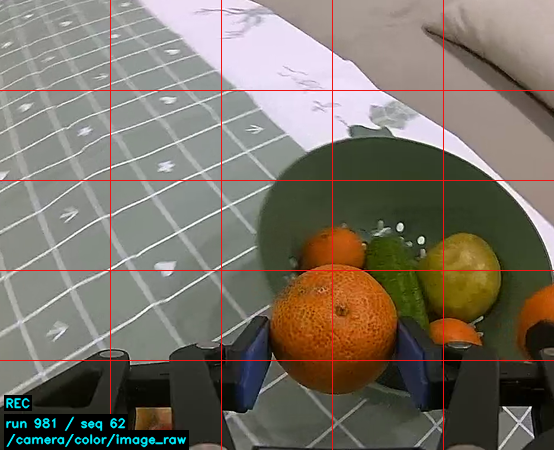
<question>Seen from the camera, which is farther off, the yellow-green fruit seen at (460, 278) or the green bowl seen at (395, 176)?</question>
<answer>the green bowl</answer>
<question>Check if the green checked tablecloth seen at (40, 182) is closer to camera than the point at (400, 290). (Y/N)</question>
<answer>N</answer>
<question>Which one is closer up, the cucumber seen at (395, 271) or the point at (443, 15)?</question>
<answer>the cucumber seen at (395, 271)</answer>
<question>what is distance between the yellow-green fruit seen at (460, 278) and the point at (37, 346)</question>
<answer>11.7 inches</answer>
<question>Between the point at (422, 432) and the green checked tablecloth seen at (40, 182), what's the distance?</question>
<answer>14.8 inches</answer>
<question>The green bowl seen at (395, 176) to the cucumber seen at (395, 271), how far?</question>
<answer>3.4 inches</answer>
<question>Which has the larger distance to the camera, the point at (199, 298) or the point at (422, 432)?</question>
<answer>the point at (199, 298)</answer>
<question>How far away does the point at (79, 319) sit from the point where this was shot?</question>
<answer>11.5 inches</answer>
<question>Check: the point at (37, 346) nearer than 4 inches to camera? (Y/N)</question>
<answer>N</answer>
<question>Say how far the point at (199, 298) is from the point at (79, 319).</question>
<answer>3.6 inches</answer>
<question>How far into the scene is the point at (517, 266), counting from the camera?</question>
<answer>11.0 inches</answer>
